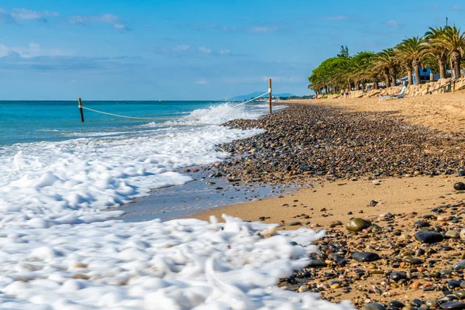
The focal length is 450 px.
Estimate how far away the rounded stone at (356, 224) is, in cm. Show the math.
Endpoints: (346, 224), (371, 224)
Physical size ≈ 24.0 cm
Size in pixels = 371 - 346 = 25 px
Distance = focal length × physical size / size in pixels = 450 × 24.0 / 25 = 432.0 cm
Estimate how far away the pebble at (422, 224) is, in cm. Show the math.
Endpoints: (413, 225), (430, 224)
Physical size ≈ 15.5 cm
Size in pixels = √((430 - 413)² + (225 - 224)²) = 17 px
Distance = focal length × physical size / size in pixels = 450 × 15.5 / 17 = 410.3 cm
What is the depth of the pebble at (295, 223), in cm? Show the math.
Endpoints: (287, 224), (301, 223)
Physical size ≈ 15.0 cm
Size in pixels = √((301 - 287)² + (224 - 223)²) = 14 px
Distance = focal length × physical size / size in pixels = 450 × 15.0 / 14 = 482.1 cm
